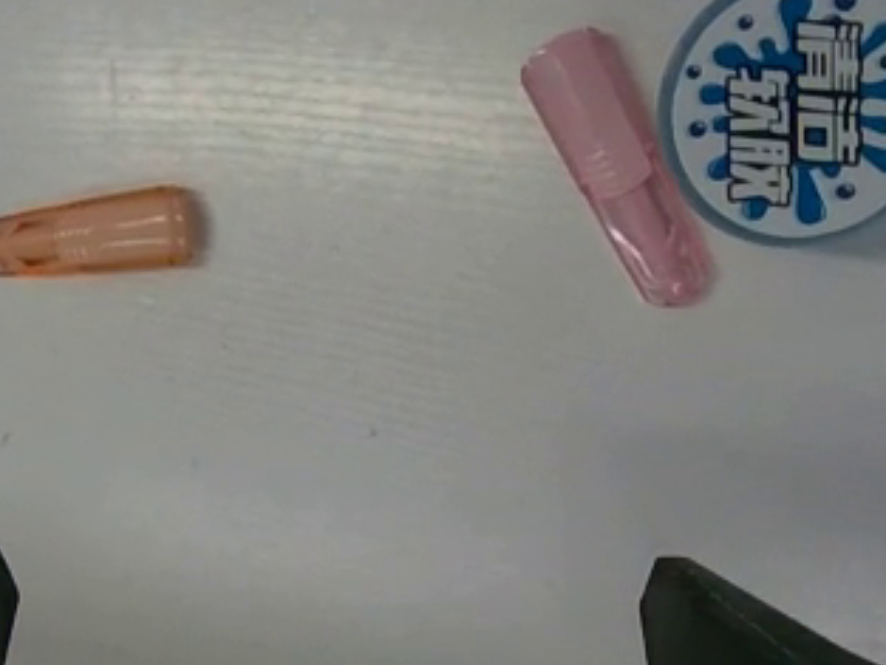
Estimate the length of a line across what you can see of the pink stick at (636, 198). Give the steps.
Physical size ≈ 8.7 cm
Edges: (556, 37), (689, 303)
Size in the image = √((689 - 556)² + (303 - 37)²) = 297 px
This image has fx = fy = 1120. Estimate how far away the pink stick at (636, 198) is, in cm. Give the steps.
Depth = focal length · physical size / size in the image = 1120 · 8.7 / 297 = 32.8 cm
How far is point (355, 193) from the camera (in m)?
0.359
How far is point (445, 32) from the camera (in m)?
0.340
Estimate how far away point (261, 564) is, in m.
0.398
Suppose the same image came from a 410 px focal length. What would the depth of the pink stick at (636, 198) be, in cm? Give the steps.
Depth = focal length · physical size / size in the image = 410 · 8.7 / 297 = 12.0 cm
